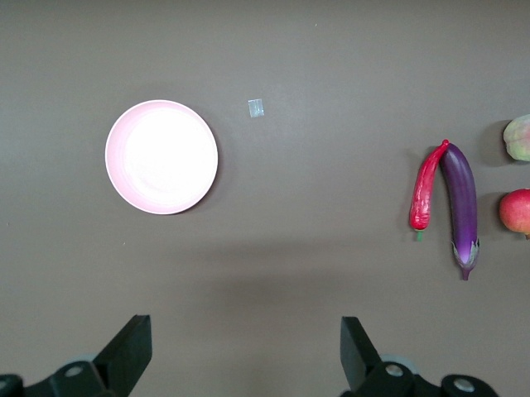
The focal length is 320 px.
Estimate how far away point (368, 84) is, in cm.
56.0
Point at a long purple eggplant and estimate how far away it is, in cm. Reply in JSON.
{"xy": [455, 167], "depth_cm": 53.6}
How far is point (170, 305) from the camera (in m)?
0.61
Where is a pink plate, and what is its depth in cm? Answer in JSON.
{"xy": [161, 150], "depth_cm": 57.0}
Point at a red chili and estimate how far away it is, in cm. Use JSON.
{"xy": [420, 207], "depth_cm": 55.7}
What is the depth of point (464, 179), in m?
0.53
